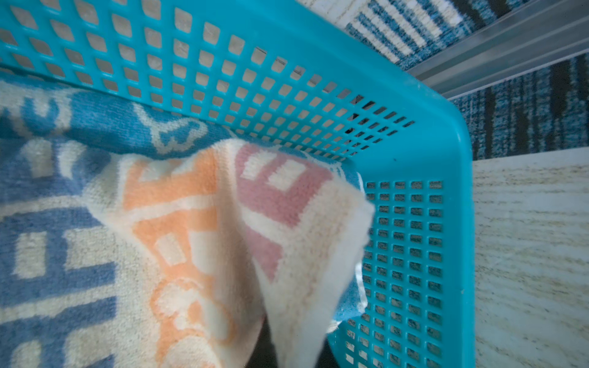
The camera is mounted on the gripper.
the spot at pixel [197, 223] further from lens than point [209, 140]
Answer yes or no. No.
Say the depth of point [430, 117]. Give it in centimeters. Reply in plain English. It's 14.4 cm away.
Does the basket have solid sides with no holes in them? No, its sides have many holes.
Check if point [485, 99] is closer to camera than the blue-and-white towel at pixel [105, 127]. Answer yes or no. No.
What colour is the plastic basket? The basket is turquoise blue.
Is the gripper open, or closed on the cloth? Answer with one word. Closed
